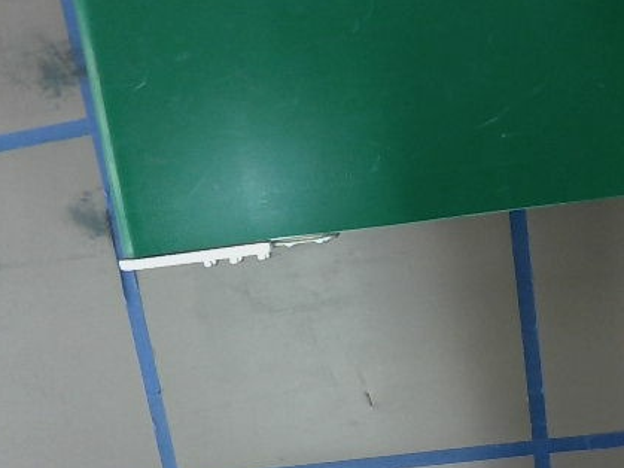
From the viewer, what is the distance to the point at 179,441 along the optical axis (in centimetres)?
45.1

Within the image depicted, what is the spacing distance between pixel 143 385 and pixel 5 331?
9.6 cm

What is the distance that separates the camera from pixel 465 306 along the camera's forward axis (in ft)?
1.352

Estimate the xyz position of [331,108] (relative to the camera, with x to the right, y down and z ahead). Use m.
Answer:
(0.009, -0.060, 0.334)

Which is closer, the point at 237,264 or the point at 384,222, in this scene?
the point at 384,222

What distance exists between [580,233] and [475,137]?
0.378 feet

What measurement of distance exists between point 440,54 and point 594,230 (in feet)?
0.495

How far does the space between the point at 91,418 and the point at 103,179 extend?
0.157 metres

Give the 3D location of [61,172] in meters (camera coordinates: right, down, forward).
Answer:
(-0.153, -0.038, 0.433)

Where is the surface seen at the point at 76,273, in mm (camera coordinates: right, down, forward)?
(-148, 25, 442)

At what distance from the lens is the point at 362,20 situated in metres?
0.327

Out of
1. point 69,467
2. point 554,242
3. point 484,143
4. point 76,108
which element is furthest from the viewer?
point 69,467

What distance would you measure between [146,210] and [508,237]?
0.206 m

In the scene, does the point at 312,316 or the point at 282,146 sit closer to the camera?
the point at 282,146

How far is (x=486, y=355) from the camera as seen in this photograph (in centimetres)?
41.5

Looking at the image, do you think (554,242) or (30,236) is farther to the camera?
(30,236)

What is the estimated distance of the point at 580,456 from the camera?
0.417 meters

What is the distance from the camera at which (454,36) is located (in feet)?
1.055

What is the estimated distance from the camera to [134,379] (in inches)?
17.65

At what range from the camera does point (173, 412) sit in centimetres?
44.8

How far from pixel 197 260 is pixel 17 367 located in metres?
0.185

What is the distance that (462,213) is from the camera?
33.1 centimetres

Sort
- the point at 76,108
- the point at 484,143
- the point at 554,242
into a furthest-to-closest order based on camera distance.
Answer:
the point at 76,108 → the point at 554,242 → the point at 484,143
